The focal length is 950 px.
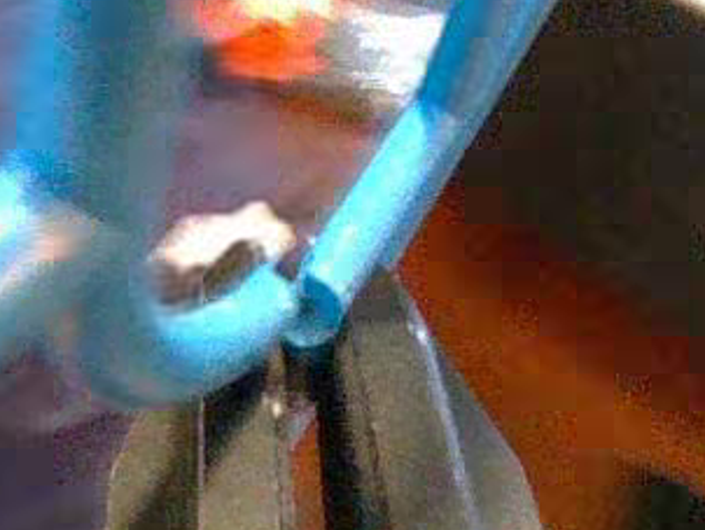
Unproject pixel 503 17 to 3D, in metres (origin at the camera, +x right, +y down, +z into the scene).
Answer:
(0.013, -0.021, 0.080)

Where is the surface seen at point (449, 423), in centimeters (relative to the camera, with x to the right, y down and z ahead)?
(0.7, 1.2, 7.7)

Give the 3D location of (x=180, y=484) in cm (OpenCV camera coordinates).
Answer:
(-1.3, 1.6, 7.1)

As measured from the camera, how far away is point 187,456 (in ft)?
0.240

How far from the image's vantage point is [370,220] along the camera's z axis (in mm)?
87

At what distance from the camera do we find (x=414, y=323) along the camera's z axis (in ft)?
0.278

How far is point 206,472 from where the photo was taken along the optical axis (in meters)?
0.072

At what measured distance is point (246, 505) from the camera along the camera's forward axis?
0.071 meters

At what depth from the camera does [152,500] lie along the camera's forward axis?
71 mm

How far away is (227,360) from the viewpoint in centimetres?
7.2

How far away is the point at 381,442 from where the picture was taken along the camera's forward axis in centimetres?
7.4

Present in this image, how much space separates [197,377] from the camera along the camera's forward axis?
69 mm
